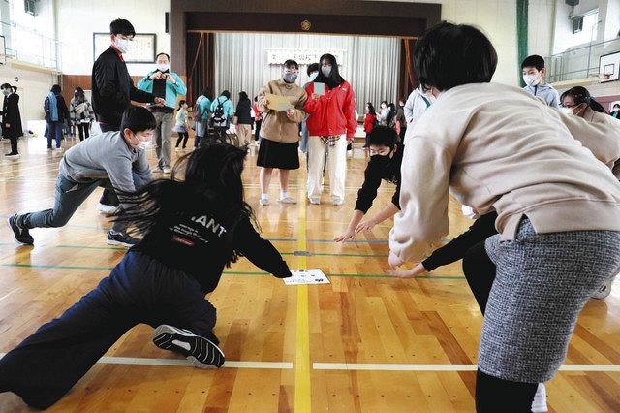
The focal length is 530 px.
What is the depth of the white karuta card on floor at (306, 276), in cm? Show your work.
Edges: (282, 279), (327, 278)
Real size ≈ 27.5 cm
Size in the image = √((327 − 282)² + (279 − 278)²) = 45 px
Distance from the camera = focal length × real size / size in the image = 530 × 27.5 / 45 = 323.9 cm
